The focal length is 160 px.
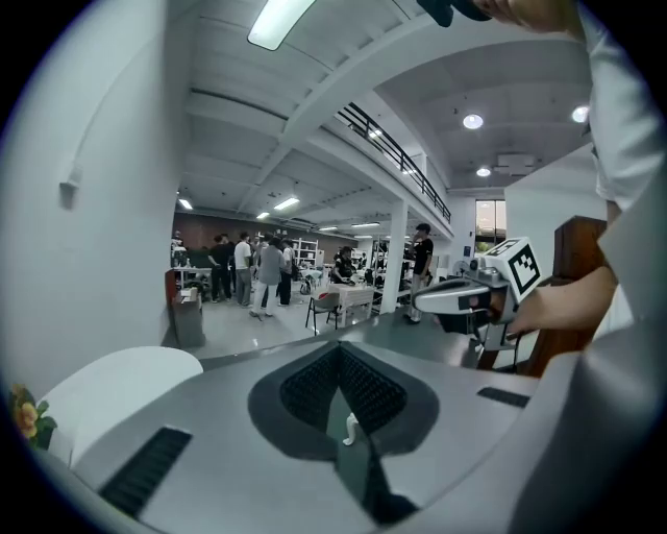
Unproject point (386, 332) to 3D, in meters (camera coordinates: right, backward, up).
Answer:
(0.691, -2.327, -0.948)

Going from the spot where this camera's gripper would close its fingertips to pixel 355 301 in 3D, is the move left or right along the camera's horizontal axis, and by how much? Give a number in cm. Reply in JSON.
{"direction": "right", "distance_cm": 27.2}

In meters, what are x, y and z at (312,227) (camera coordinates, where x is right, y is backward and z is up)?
(-1.133, -5.951, 1.674)

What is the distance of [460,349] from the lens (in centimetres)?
175.6

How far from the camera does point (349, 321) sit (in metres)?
3.26

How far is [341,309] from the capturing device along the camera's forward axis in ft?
9.70

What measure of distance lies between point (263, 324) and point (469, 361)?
3.30 m

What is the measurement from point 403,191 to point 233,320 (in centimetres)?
441.4

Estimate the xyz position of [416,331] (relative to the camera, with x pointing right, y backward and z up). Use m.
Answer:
(1.225, -2.375, -0.985)

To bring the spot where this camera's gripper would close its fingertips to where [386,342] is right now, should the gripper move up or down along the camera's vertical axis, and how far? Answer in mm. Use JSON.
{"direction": "down", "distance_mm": 918}

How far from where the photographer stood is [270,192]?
392.8cm

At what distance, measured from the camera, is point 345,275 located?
3.62m

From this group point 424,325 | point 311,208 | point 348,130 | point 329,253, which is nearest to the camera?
point 348,130

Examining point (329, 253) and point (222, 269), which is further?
point (329, 253)

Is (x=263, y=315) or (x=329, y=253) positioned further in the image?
(x=329, y=253)

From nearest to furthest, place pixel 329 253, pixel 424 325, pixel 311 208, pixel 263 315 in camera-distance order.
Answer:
pixel 424 325, pixel 263 315, pixel 311 208, pixel 329 253

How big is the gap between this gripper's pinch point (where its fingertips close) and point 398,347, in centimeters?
213.3

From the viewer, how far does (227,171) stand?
280.7 centimetres

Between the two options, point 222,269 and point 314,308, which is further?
point 222,269

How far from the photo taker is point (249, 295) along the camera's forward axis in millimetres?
3647

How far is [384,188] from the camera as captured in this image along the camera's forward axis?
2705 millimetres

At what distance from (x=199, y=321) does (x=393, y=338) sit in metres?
2.72

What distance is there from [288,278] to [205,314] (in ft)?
6.87

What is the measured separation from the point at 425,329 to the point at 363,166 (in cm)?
289.1

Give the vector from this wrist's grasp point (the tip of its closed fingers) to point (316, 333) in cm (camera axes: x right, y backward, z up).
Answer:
(-44.8, -253.9, -103.4)

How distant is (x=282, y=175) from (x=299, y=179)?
1.256 feet

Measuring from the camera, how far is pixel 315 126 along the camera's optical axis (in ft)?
4.46
